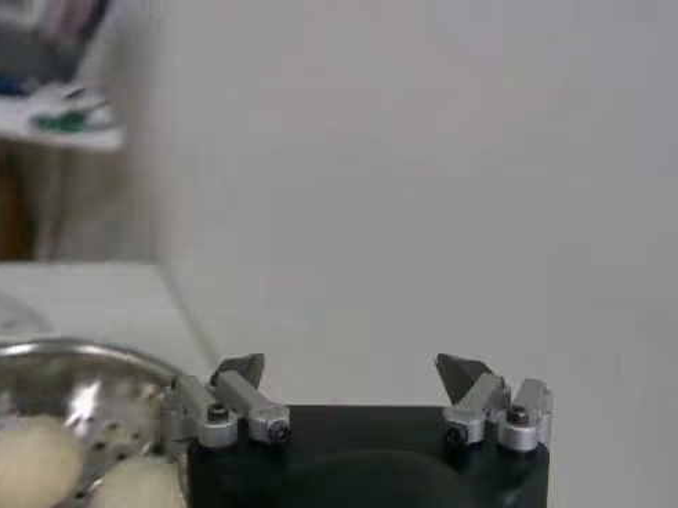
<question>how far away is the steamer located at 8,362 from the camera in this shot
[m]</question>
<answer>0.382 metres or so.</answer>
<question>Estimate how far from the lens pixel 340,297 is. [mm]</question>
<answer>That's 546 millimetres.</answer>
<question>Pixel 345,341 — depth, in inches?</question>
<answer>Roughly 21.1 inches.</answer>
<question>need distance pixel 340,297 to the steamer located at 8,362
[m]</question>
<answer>Roughly 0.330 metres.</answer>
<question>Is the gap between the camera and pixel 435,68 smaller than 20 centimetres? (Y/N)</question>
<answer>N</answer>
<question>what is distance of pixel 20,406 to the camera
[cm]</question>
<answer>The camera is 39.3 centimetres from pixel 20,406.</answer>
